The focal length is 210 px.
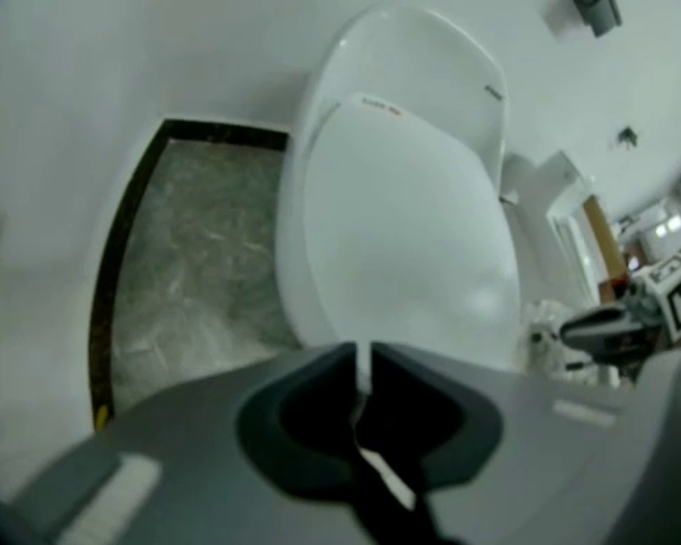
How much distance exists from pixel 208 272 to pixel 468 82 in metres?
0.718

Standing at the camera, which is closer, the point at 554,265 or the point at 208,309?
the point at 208,309

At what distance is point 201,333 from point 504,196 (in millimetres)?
1687

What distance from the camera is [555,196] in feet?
1.873

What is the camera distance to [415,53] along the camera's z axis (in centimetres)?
20.5

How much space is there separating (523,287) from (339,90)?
3.780 ft

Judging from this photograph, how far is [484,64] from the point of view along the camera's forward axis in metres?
0.202

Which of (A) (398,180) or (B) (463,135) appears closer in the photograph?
(A) (398,180)

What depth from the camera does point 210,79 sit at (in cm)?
39.8

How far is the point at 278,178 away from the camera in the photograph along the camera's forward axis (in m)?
0.659

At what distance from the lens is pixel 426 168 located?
238mm

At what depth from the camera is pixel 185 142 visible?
1.865ft

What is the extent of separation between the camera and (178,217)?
514 millimetres

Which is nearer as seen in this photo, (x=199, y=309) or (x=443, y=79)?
(x=443, y=79)

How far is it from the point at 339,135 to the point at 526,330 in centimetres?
135.5

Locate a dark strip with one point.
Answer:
(114, 272)

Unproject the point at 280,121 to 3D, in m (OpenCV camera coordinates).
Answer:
(-0.213, -0.495, 0.580)

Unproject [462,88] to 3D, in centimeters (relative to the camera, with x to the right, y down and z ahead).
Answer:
(21.6, -32.9, 24.8)
